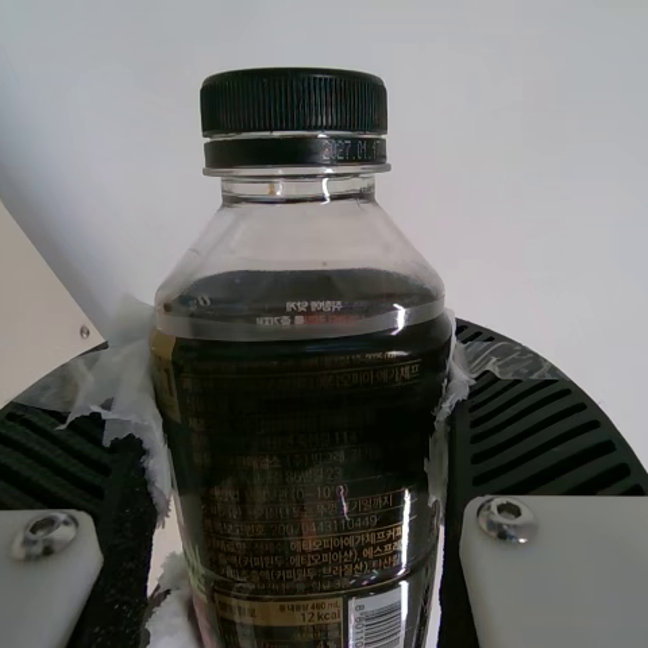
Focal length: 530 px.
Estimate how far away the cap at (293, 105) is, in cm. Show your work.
True size ~ 1.6 cm
Endpoints: (292, 67), (295, 164)
Apparent size = sqrt((295 - 292)**2 + (164 - 67)**2) = 97 px
Distance from the camera = focal length * true size / apparent size = 530 * 1.6 / 97 = 8.7 cm
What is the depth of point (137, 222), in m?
0.578
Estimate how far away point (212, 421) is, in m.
0.091
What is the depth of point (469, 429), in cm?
9.0
